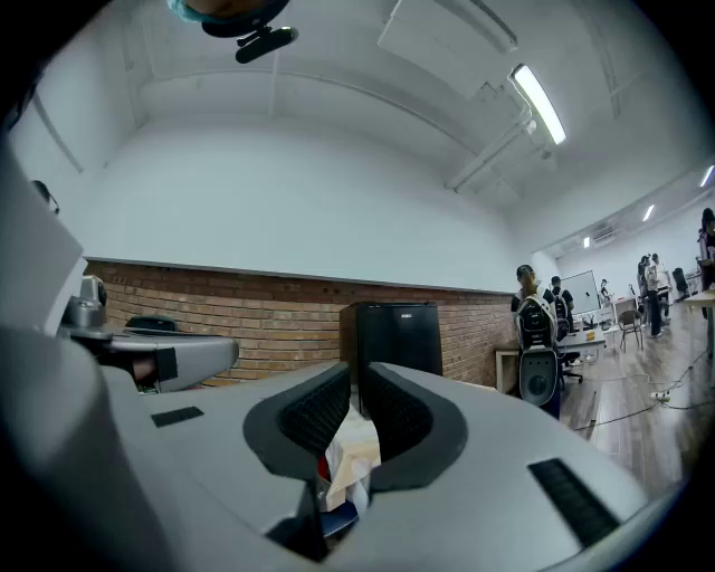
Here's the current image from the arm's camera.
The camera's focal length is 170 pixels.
Estimate how far from the lens the black fridge located at 397,335 is. Report lengths in centimetres. No need to be exact.
68

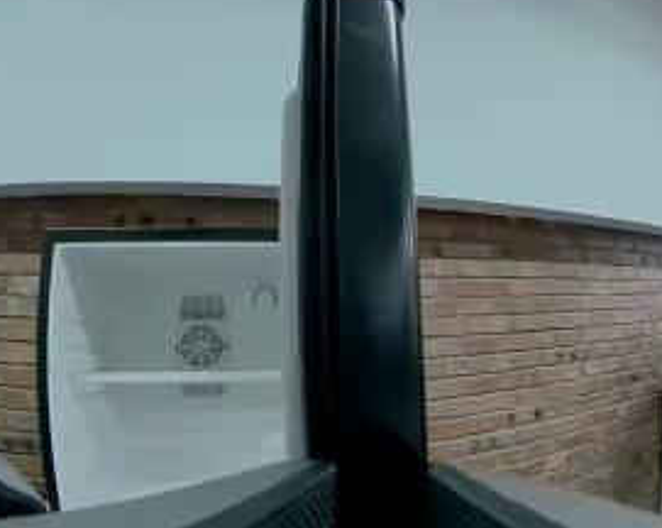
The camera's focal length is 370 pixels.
Estimate how far from the lens the brick wall located at 575,333 is. Report lengths in centimetres. No need to be exact.
109

